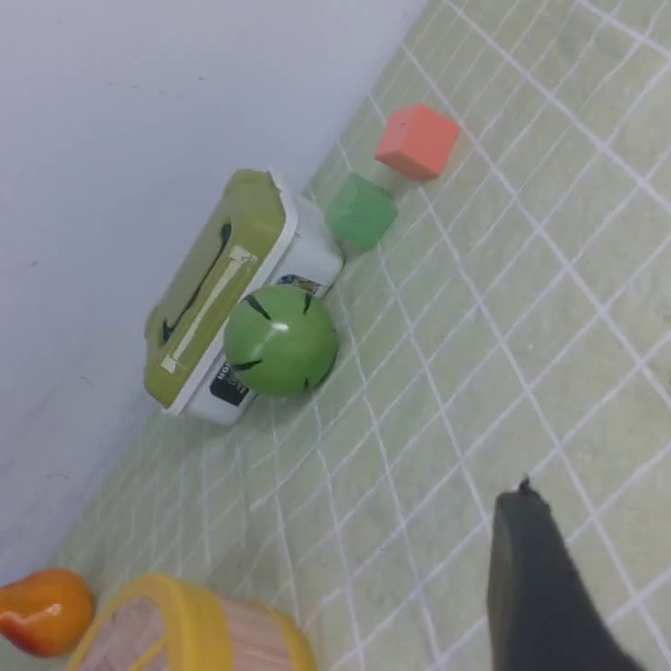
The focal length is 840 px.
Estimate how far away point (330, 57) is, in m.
0.758
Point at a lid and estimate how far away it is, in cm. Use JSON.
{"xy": [245, 236], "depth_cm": 61.9}
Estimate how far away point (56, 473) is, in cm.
97.1
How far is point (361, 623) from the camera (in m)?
0.429
